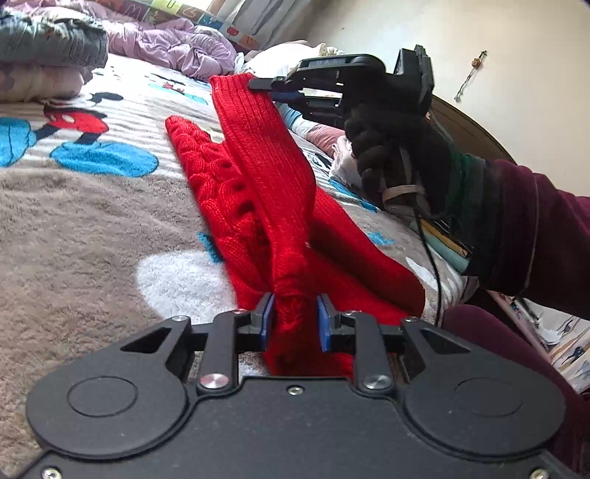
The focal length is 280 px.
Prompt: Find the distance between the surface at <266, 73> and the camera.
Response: ~114.6 cm

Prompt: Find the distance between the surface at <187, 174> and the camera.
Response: ~25.8 cm

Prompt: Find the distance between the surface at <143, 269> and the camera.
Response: ~14.0 cm

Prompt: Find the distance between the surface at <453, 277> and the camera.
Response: ~56.1 cm

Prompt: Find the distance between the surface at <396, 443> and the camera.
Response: ~3.9 cm

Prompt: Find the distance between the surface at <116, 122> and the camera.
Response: ~27.6 cm

